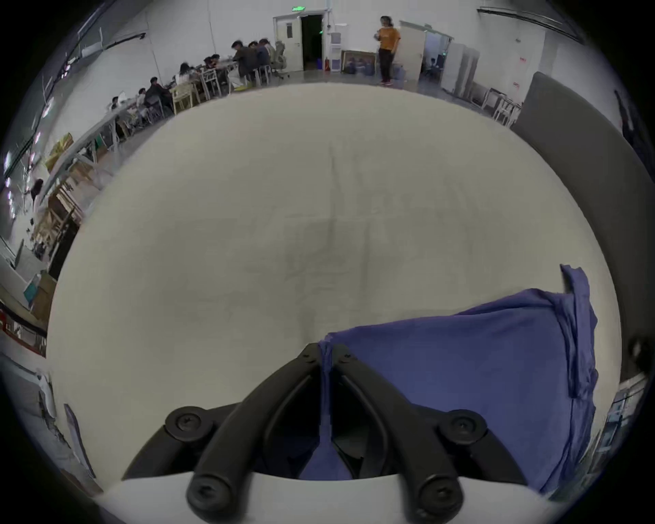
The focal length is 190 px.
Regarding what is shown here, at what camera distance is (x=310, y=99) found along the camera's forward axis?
51.6cm

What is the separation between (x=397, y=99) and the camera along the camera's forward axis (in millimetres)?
532

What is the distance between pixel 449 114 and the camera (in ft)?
1.724

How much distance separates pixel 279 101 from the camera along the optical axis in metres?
0.515

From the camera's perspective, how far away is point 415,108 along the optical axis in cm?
52.4
